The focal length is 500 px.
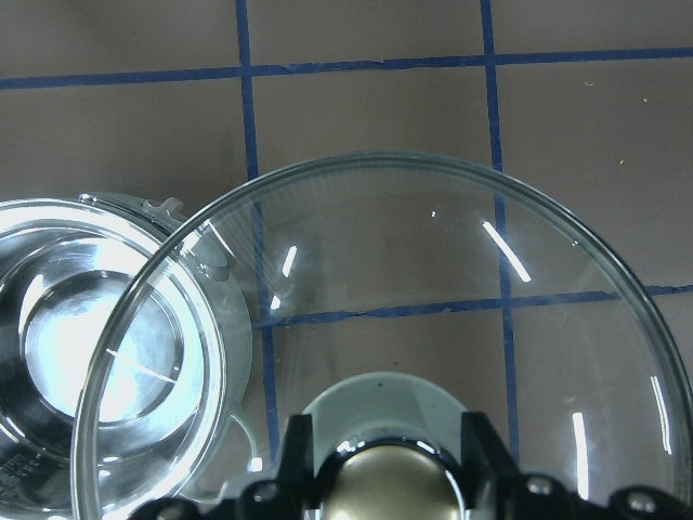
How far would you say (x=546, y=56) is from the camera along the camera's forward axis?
1.601 feet

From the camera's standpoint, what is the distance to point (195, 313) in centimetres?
32.7

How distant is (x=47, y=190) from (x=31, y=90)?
92 mm

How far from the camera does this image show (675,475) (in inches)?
7.81

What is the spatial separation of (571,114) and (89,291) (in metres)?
0.472

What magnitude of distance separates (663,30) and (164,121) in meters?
0.496

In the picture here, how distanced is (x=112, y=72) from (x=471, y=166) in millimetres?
388

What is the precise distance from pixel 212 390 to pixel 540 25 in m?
0.446

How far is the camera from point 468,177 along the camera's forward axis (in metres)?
0.218

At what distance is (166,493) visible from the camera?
1.109 ft

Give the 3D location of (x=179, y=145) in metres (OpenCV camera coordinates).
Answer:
(-0.161, -0.103, 0.465)

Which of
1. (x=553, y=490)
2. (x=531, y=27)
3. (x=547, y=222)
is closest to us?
(x=553, y=490)

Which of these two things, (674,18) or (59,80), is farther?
(674,18)

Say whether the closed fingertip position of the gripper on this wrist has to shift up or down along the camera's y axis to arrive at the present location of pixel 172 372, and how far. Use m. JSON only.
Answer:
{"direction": "down", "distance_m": 0.038}

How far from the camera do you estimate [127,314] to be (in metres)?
0.216

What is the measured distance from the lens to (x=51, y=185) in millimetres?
457

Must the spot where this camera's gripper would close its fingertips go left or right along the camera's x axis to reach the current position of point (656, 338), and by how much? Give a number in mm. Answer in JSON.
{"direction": "right", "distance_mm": 111}

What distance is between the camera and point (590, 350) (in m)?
0.493

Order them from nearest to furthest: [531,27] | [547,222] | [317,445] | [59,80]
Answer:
[317,445] < [547,222] < [59,80] < [531,27]

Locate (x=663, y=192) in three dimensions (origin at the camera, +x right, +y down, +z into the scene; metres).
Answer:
(0.311, -0.065, 0.500)

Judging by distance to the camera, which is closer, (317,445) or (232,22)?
(317,445)

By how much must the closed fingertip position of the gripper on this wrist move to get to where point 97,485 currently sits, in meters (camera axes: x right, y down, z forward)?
(-0.120, 0.038, 0.054)

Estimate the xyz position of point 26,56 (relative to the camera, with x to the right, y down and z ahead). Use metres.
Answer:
(-0.297, -0.182, 0.453)

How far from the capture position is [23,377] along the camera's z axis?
420 mm

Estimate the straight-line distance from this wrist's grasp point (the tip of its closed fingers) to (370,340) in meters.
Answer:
0.323

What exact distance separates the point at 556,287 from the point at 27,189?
19.81 inches

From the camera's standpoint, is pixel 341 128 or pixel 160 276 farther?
pixel 341 128
